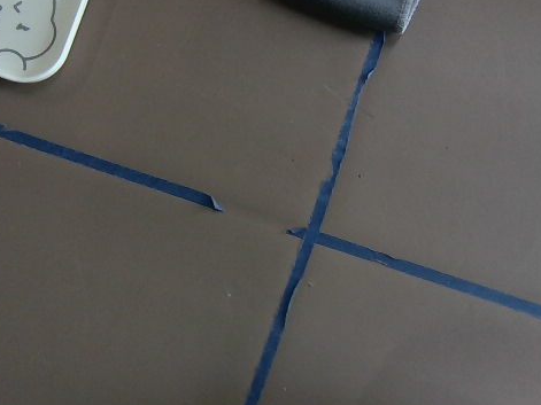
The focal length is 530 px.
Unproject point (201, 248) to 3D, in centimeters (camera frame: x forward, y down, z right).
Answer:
(42.8, 3.6, -5.5)

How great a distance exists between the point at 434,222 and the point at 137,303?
0.801 feet

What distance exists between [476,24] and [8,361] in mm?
460

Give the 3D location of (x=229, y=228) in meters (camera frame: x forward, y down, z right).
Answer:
(0.427, 0.021, -0.033)

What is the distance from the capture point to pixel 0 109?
43.9 centimetres

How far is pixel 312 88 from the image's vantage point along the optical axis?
42.6cm

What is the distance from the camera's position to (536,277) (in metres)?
0.413

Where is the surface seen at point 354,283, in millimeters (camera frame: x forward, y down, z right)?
(421, 64, 66)

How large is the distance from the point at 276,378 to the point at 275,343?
0.086 feet

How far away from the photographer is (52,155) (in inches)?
17.15

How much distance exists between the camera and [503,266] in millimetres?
415

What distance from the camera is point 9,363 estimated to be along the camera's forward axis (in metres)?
0.433

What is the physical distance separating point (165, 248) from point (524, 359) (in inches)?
11.60

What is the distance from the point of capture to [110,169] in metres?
0.433

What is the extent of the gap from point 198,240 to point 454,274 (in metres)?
0.205

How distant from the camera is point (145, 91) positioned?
43.3cm

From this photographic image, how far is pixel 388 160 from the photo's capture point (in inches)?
16.58

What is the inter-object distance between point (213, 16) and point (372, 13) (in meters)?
0.130
